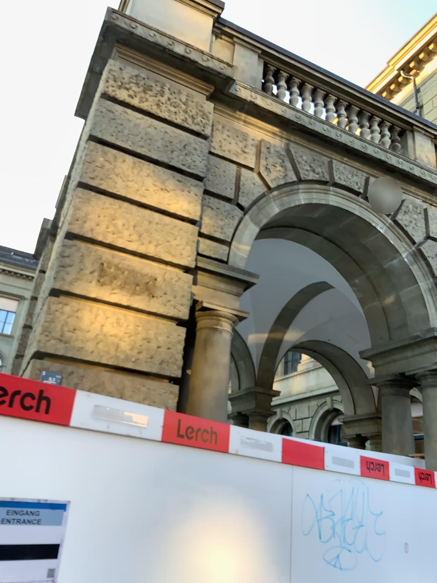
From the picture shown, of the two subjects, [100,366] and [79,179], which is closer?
[100,366]

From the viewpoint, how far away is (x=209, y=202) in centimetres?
495

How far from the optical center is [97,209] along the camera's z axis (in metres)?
4.23

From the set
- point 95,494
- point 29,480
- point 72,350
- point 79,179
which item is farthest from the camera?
point 79,179

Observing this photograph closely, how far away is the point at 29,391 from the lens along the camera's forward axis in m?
1.88

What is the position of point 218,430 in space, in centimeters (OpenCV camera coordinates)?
(0, 79, 267)

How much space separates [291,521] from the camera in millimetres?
2949

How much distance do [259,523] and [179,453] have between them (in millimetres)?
725

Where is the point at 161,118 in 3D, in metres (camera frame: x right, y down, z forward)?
(-0.56, -1.67, 4.88)

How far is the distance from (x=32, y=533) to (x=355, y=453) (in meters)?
2.47

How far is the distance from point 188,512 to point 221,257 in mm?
2887

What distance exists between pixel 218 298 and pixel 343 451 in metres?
1.88

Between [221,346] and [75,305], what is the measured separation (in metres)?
1.44

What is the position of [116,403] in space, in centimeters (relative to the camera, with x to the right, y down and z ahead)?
(-45, 53, 218)

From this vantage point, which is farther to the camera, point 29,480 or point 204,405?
point 204,405

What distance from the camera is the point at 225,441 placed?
8.73ft

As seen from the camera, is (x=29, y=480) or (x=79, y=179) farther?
(x=79, y=179)

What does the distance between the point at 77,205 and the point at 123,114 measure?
3.61 feet

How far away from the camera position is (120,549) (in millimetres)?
2055

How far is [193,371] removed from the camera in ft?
14.3

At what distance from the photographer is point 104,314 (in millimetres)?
3949

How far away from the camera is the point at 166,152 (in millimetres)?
4766

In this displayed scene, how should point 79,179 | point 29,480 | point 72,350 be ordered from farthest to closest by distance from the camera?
point 79,179 > point 72,350 > point 29,480
